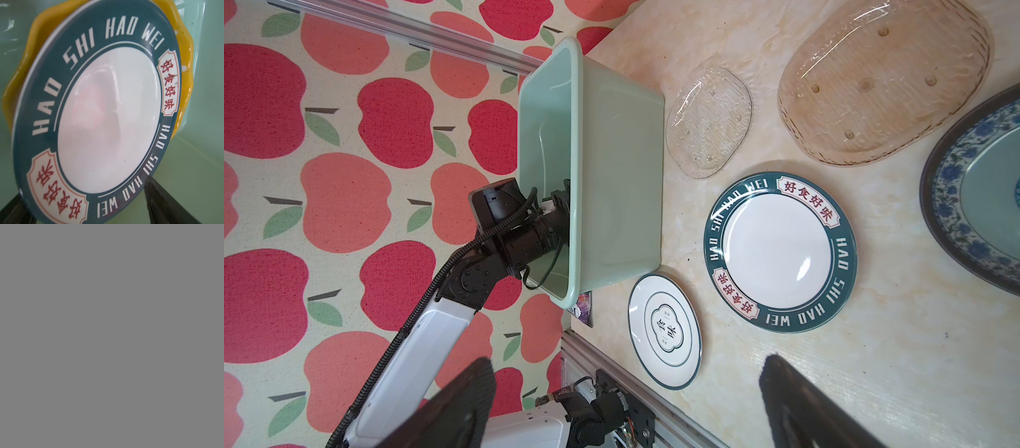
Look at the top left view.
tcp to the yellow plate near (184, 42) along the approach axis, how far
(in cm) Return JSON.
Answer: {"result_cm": 7.8}
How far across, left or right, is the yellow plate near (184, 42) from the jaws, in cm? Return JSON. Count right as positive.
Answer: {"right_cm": 9.4}
